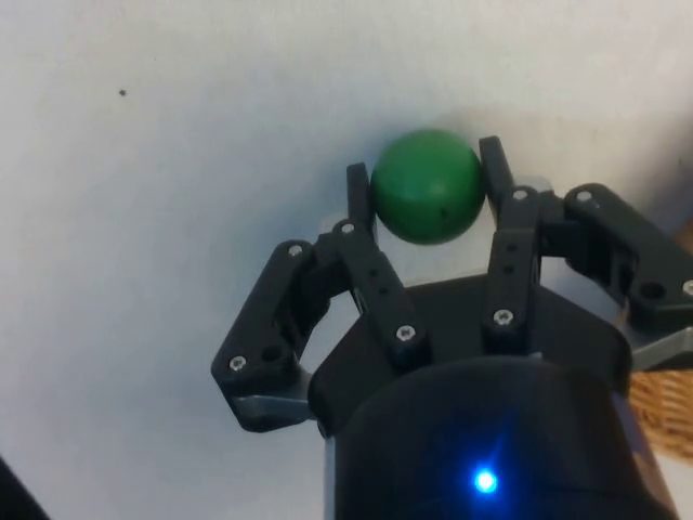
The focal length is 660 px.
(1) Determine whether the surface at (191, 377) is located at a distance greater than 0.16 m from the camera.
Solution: Yes
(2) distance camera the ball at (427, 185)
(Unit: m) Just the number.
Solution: 0.210
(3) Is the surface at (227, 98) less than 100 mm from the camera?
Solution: No
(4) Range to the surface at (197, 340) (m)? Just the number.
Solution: 0.353
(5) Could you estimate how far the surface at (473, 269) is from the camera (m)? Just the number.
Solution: 0.311
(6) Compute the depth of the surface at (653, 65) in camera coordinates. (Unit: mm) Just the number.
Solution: 249
